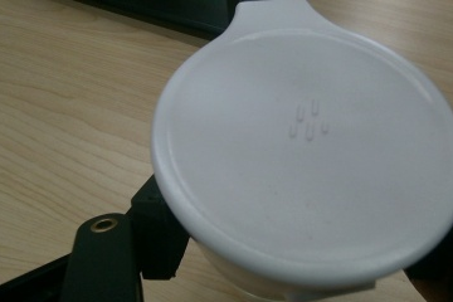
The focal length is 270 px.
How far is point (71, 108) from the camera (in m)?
0.216
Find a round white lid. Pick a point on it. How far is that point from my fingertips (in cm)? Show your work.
Where the fingertips would meet: pixel (280, 166), depth ≈ 11.2 cm
Round white lid: pixel (307, 145), depth ≈ 6.9 cm
Forward = object depth - fingertip depth = 6.9 - 11.2 = -4.3 cm
Right of the fingertips ≈ 0.4 cm
Down from the fingertips ≈ -0.8 cm
Total distance = sqrt(forward^2 + right^2 + down^2) = sqrt((-4.3)^2 + 0.4^2 + (-0.8)^2) = 4.4 cm
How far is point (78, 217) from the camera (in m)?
0.172
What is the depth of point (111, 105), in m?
0.218
